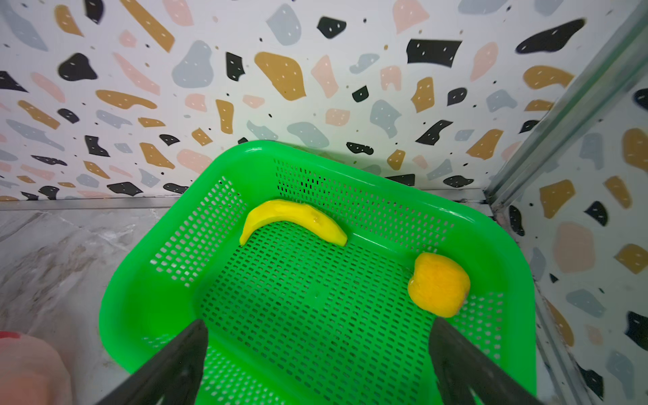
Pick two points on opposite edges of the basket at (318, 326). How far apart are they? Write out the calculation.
Physical span ≈ 40.1 cm
Edge pixels: (116, 271), (530, 274)
Span in pixels = √((530 - 116)² + (274 - 271)²) = 414 px
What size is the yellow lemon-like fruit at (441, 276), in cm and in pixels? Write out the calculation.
Physical span ≈ 5.8 cm
Edge pixels: (427, 310), (449, 258)
Span in pixels = √((449 - 427)² + (310 - 258)²) = 56 px
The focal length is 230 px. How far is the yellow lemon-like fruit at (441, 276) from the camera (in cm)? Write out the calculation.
Distance = focal length × physical span / span in pixels = 230 × 5.8 / 56 = 23.8 cm
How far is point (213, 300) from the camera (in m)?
0.304
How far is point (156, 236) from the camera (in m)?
0.257
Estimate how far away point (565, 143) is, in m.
0.275
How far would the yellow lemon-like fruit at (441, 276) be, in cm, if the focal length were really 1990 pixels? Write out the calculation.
Distance = focal length × physical span / span in pixels = 1990 × 5.8 / 56 = 206.1 cm
